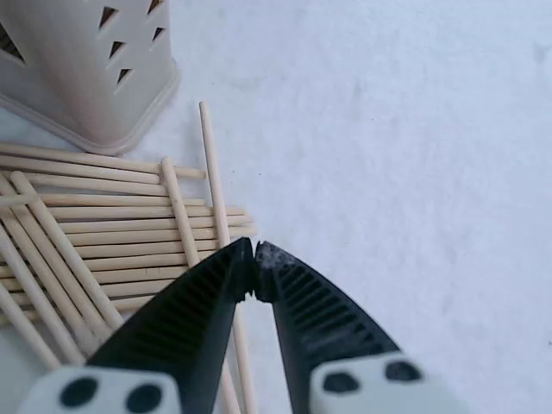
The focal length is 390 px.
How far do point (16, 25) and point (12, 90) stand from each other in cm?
6.8

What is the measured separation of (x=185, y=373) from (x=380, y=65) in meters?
0.249

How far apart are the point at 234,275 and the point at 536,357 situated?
0.619 feet

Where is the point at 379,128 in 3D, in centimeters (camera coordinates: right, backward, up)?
(6.1, -24.9, 5.0)

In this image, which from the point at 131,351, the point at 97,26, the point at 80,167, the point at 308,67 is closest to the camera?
the point at 131,351

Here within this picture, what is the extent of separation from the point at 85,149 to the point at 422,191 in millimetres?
189

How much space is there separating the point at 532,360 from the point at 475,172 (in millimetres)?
114

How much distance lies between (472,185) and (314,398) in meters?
0.210

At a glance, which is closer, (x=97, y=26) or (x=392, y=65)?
(x=97, y=26)

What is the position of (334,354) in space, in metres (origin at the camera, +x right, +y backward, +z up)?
(0.011, -0.085, -0.032)

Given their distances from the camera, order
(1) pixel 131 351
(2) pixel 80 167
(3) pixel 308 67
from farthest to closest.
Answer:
(3) pixel 308 67 → (2) pixel 80 167 → (1) pixel 131 351

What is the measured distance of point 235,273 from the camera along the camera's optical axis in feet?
0.385

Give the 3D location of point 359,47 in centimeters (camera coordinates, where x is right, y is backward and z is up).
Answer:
(5.3, -27.5, 11.2)

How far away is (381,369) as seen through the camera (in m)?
0.080

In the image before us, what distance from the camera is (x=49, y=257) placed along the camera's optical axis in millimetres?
172

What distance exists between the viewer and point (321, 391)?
0.074 meters

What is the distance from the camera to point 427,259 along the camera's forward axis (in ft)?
0.722

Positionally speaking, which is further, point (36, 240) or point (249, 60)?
point (249, 60)

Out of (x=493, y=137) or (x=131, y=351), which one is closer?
(x=131, y=351)

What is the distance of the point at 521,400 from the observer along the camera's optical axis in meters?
0.200

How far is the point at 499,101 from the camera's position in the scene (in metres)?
0.280

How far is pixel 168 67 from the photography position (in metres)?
0.199

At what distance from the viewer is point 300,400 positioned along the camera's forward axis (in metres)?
0.085
